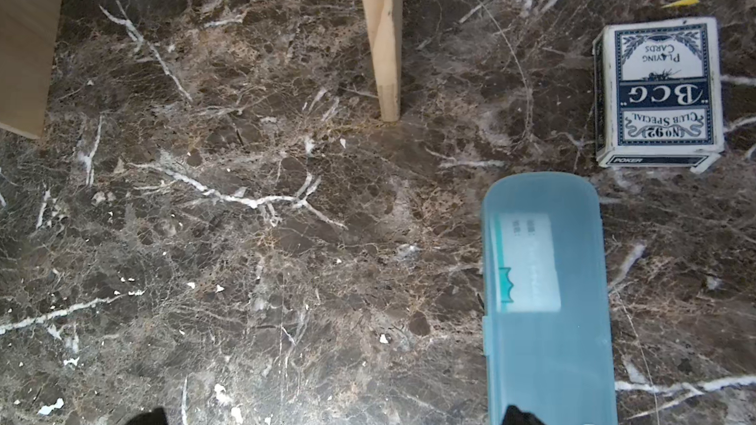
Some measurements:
direct distance the light blue case at 544,319–the playing-card box at 658,94 ... 16.5 centimetres
length (the playing-card box at 658,94) ... 9.5 centimetres
the light blue case at 544,319 z-depth ... 23.4 centimetres
